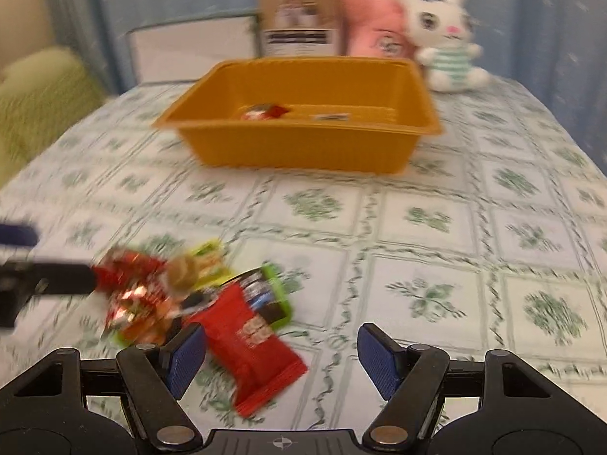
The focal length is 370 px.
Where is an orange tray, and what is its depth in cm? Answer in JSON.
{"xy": [384, 98], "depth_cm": 44.3}
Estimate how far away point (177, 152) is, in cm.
41.6
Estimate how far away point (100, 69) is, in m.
1.283
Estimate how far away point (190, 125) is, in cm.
32.0
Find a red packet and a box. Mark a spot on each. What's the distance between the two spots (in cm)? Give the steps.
Red packet: pixel (262, 366), depth: about 18.3 cm
Box: pixel (300, 10), depth: about 52.0 cm
Gap in the image plane: about 45.6 cm
Depth gap = 52.0 - 18.3 = 33.7 cm
Straight-line distance = sqrt(gap in the image plane^2 + depth gap^2) = sqrt(45.6^2 + 33.7^2) = 56.7 cm
